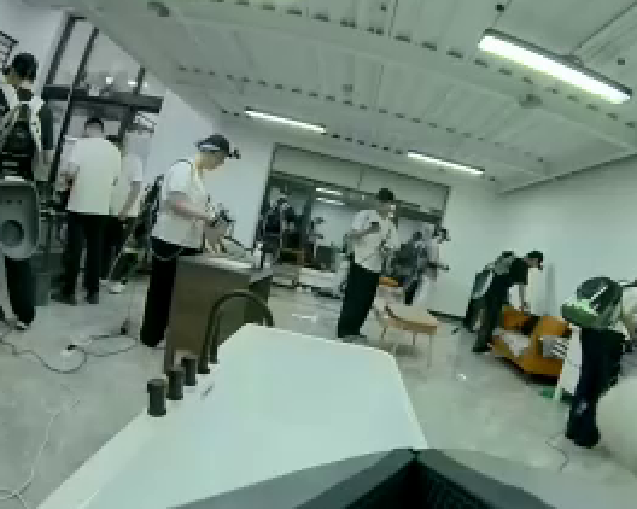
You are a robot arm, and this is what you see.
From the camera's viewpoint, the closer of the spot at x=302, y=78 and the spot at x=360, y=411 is the spot at x=360, y=411.
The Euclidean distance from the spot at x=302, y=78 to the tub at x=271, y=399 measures 4.3 metres.
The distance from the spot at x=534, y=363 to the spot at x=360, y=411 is 3.0 metres.
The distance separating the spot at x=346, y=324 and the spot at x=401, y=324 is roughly 0.6 metres.
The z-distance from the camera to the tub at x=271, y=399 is 1.1 metres.
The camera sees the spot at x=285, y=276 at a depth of 5.7 metres.
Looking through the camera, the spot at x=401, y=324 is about 3.5 metres away.
